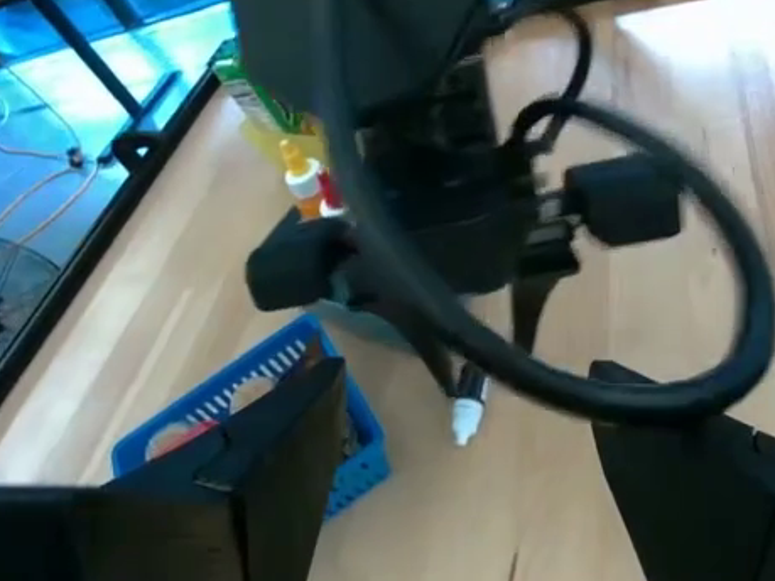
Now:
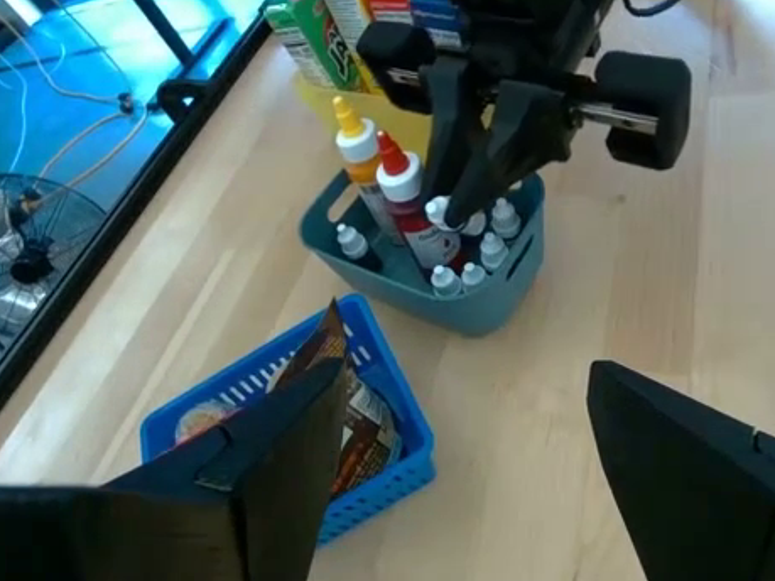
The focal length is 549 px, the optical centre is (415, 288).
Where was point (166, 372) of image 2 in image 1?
[131, 407]
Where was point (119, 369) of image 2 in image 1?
[84, 408]
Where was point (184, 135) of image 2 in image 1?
[139, 186]
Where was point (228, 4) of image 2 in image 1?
[177, 58]
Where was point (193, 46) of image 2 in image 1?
[142, 99]
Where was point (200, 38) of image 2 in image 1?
[149, 91]
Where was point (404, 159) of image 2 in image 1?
[340, 194]
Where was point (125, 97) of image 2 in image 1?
[74, 151]
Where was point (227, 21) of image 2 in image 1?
[175, 74]
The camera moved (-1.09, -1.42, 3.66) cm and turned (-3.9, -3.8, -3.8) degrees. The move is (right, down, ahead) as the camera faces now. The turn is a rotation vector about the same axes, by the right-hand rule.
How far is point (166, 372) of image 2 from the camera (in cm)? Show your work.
Match in image 1: (131, 407)
Lens distortion: small
With the camera's turn undone = (131, 407) rotated by (3.9, 3.8, 3.8) degrees = (173, 348)
Shift in y = 348 - 372 = -24 px
Pixels from centre = 348 - 288 = 60 px
Depth = (focal length · move down - pixels from centre · move ahead) / shift = (549 · (-1.42) - 60 · 3.66) / (-24) = (-779.58 - 219.6) / (-24) = -999.18 / (-24) = 41.6 cm
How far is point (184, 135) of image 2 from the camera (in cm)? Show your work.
Match in image 1: (139, 186)
Lens distortion: small
With the camera's turn undone = (139, 186) rotated by (3.9, 3.8, 3.8) degrees = (188, 134)
Shift in x = 188 - 184 = 4 px, too small to triangulate
Depth by eye ≈ 62.3 cm
